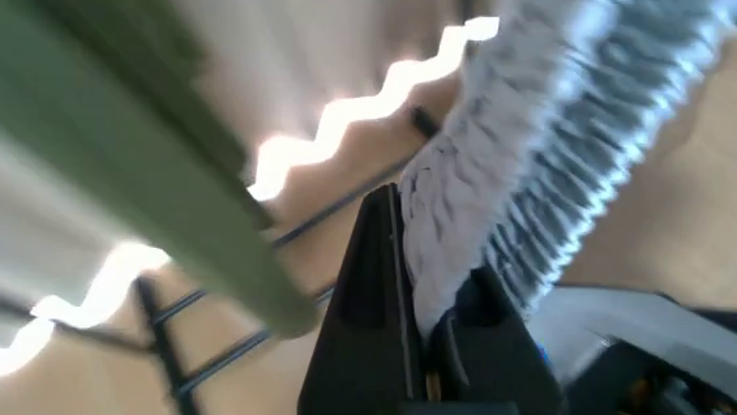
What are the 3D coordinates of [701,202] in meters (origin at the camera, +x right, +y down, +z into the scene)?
(0.645, -0.009, 0.817)

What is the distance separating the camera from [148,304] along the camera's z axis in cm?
90.2

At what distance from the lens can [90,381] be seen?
0.865m

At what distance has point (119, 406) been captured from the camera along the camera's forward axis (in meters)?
0.834

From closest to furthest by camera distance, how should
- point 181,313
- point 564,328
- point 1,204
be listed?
point 564,328
point 1,204
point 181,313

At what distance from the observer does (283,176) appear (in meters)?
1.020

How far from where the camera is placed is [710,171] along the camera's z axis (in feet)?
2.760

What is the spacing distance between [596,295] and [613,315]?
31 millimetres

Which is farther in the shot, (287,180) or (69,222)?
(287,180)

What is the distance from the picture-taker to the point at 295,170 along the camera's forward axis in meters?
1.023

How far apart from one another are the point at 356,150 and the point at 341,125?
69mm

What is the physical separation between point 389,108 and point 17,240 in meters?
0.785

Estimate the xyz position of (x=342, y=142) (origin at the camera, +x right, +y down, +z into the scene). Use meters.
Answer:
(-0.064, -0.155, 1.036)

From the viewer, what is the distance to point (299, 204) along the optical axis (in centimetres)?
98.3

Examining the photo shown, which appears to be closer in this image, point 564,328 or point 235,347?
point 564,328

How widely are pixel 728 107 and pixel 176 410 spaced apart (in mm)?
1283

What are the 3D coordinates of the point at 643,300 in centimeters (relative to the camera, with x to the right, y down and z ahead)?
(36.0, 12.2, 54.9)

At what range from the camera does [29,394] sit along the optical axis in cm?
87.3

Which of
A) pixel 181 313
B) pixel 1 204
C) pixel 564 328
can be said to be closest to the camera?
pixel 564 328

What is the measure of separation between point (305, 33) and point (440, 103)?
394mm

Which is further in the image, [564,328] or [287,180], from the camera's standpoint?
[287,180]

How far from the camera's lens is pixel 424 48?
931 mm

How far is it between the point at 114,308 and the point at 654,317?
39.85 inches
